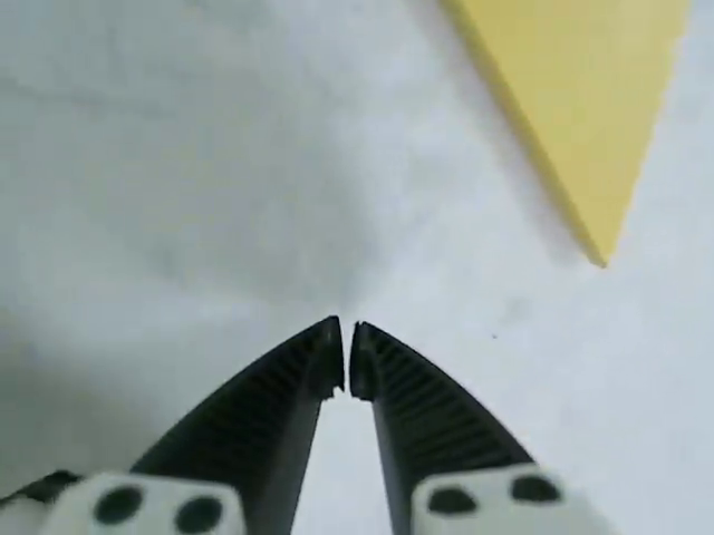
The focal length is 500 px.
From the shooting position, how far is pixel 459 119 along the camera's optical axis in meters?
0.12

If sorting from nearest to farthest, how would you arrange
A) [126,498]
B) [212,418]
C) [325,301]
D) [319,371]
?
[126,498] < [212,418] < [319,371] < [325,301]

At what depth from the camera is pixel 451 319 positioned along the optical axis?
140 millimetres

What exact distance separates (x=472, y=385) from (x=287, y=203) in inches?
2.95

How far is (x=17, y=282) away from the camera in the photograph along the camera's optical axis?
5.12 inches

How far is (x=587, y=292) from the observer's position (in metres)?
0.14

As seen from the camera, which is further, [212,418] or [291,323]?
[291,323]

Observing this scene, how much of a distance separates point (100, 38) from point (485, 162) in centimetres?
9.4

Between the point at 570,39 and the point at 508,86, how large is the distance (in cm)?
1.7

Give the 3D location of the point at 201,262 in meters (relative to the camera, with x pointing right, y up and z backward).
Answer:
(-0.044, 0.001, -0.131)

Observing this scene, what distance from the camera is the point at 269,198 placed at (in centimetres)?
12.6

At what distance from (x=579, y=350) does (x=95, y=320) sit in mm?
135

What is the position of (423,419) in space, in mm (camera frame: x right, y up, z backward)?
(10, -28, -93)

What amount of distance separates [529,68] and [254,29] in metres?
0.06

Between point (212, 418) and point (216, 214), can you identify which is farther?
point (216, 214)

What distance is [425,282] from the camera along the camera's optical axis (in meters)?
0.14

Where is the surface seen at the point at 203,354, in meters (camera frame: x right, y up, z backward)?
(-0.046, -0.024, -0.139)

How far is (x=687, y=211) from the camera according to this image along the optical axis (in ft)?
0.45

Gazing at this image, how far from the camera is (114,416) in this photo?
14.4cm

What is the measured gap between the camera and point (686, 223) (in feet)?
0.45

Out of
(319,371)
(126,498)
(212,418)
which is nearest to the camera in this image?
(126,498)

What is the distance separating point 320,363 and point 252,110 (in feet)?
0.20

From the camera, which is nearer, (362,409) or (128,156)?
(128,156)
